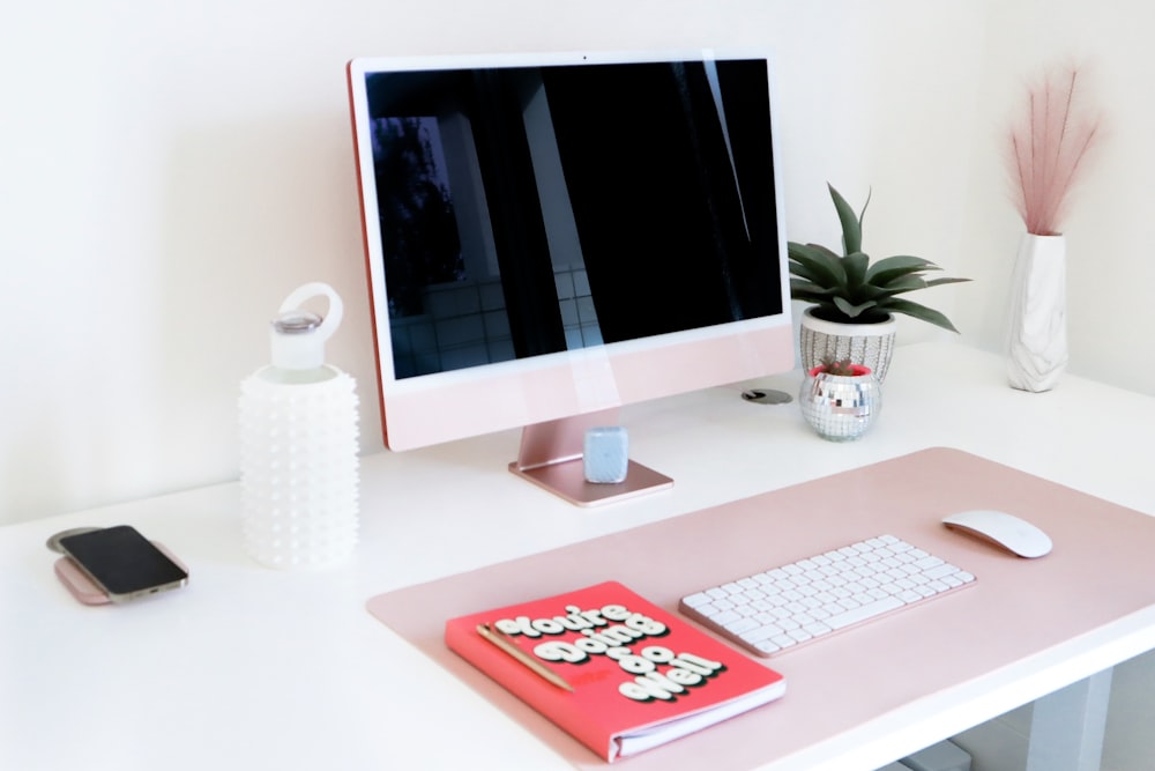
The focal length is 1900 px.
depth from camera for the pink monitor stand located at (568, 466)
Report lengths in m. No need to be exact. Number only.
Answer: 2.1
How wide must the gripper open to fit around the white water bottle located at (299, 445), in m? No need to be exact. Number only.
Answer: 0.1
What's farther from the viewpoint: the white keyboard located at (822, 593) or the white marble vase located at (1038, 314)?
Answer: white marble vase
Does a 0.8 metres opening suffice to grasp the imac monitor located at (566, 242) across its width?
Answer: Yes
Is the imac monitor located at (566, 242) nearer the camera than the red notebook located at (613, 667), or is it the reverse?
Answer: red notebook
Depth to the white water bottle located at (299, 445), please. Report lengths in m. No need to be exact. Number only.
Answer: 1.8
How long do you think the white marble vase located at (1038, 314) is, in m? No need to be exact. Number only.
Answer: 0.2
Measured side to side, is the white marble vase located at (1038, 314) larger than 0.03 metres?
Answer: Yes
